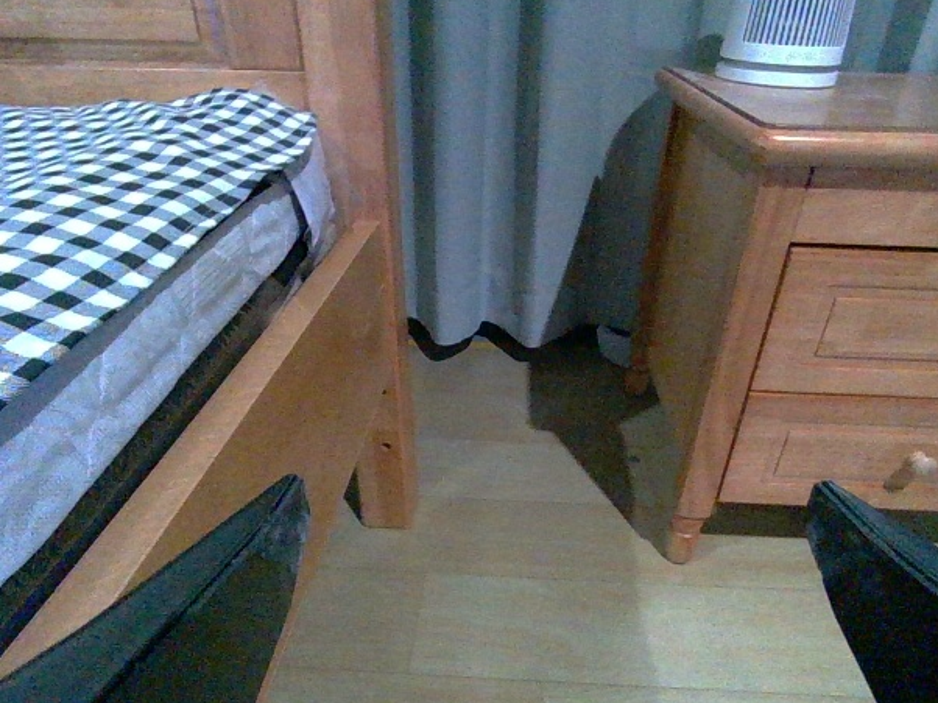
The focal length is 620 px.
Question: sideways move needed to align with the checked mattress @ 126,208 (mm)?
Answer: About 186 mm left.

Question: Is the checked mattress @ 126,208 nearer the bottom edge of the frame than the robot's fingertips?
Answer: No.

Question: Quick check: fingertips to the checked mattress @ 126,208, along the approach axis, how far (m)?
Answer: Something like 0.218 m.

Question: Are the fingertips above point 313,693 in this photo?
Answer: Yes.

